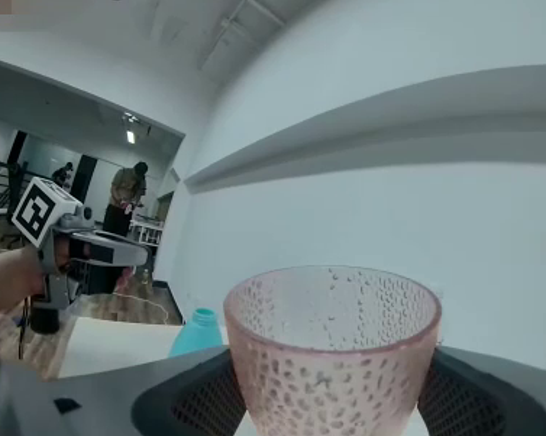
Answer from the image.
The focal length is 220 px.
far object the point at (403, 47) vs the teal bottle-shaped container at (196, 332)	the point at (403, 47)
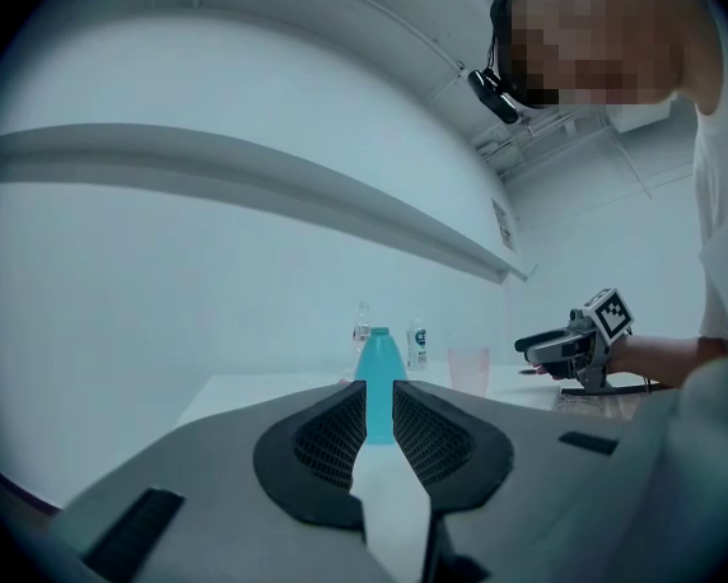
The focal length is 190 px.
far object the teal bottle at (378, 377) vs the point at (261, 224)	the point at (261, 224)
